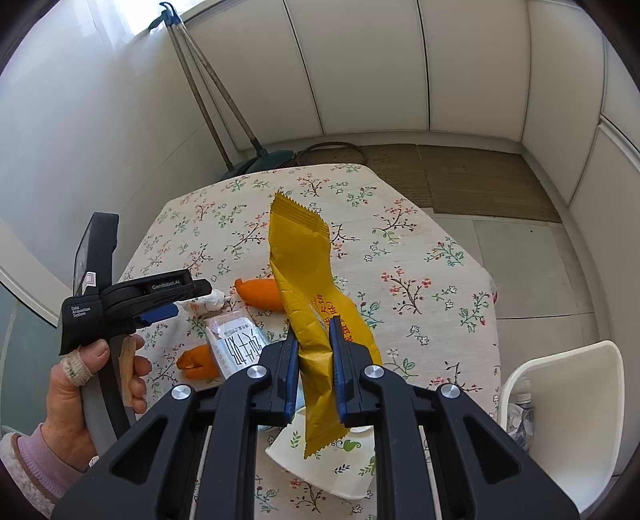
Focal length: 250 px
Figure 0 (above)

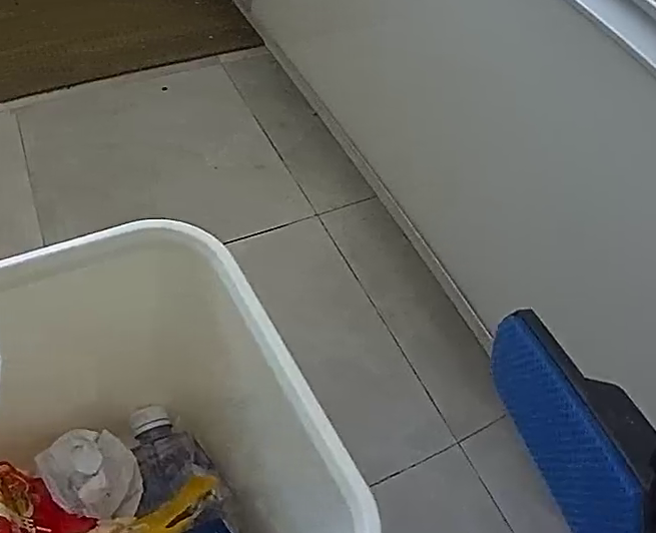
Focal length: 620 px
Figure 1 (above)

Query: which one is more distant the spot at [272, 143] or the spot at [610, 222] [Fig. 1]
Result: the spot at [272, 143]
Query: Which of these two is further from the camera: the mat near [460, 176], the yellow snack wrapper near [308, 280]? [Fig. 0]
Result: the mat
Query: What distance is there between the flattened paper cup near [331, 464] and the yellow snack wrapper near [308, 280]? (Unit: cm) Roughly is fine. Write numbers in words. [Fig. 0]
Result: fourteen centimetres
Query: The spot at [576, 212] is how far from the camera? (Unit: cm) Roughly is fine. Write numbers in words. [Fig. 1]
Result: thirty-nine centimetres
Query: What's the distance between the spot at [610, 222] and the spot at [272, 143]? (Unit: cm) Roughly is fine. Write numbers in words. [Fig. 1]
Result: forty-eight centimetres
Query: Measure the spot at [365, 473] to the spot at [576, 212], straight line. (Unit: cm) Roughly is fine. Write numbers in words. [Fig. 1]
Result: twenty-nine centimetres
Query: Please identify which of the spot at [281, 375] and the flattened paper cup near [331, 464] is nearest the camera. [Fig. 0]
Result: the spot at [281, 375]
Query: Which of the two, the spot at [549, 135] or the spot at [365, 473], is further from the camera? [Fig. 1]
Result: the spot at [365, 473]
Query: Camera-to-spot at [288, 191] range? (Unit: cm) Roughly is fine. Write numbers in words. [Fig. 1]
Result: seventy-one centimetres
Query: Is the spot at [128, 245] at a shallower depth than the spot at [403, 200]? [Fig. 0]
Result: nope
